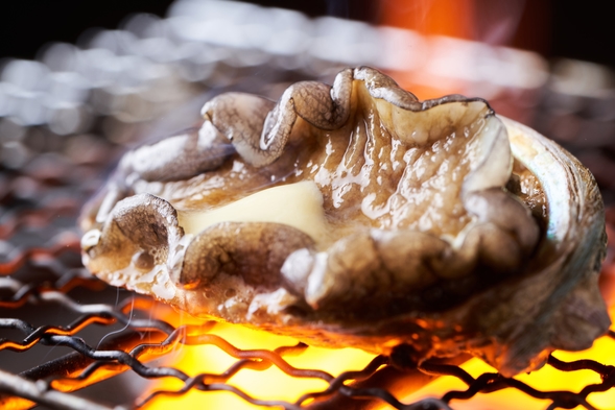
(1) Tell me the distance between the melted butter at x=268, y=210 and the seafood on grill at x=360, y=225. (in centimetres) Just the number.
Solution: 1.9
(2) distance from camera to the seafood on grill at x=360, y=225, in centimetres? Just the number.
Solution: 18.0
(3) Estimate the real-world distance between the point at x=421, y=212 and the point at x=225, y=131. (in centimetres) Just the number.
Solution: 5.1
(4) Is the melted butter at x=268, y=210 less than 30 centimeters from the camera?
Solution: yep
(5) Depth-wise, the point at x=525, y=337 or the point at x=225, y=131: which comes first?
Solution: point at x=525, y=337
